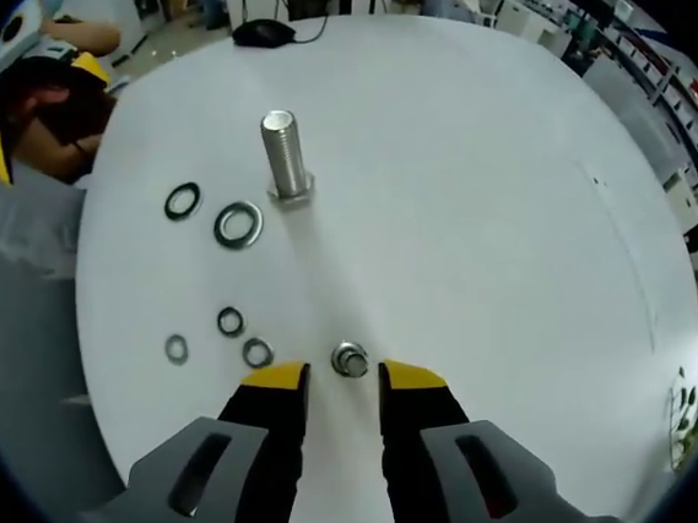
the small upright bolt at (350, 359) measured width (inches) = 0.8
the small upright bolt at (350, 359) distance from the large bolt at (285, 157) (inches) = 4.7
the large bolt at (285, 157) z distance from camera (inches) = 5.3
